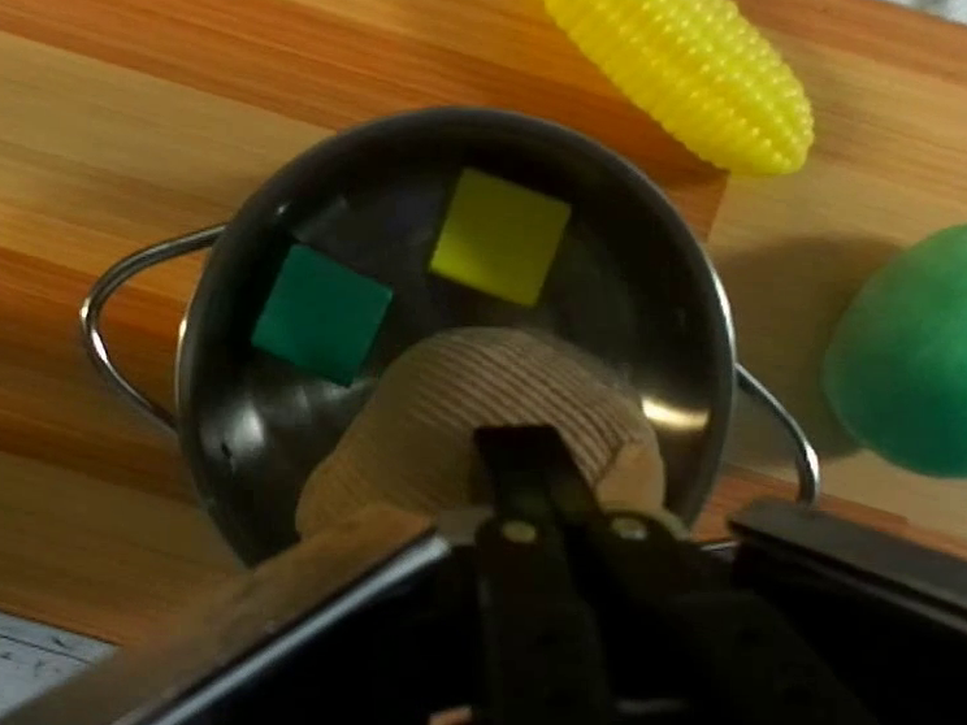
Query: The yellow block at (x=499, y=238): which way does the green block at (x=322, y=315) have to move to get there, right or left?
A. left
B. right
Result: B
Query: Does the green block at (x=322, y=315) measure under 0.04 meters across?
A. Yes
B. No
Result: A
Query: Is the yellow block at (x=499, y=238) under 0.04 meters wide?
A. No
B. Yes
Result: B
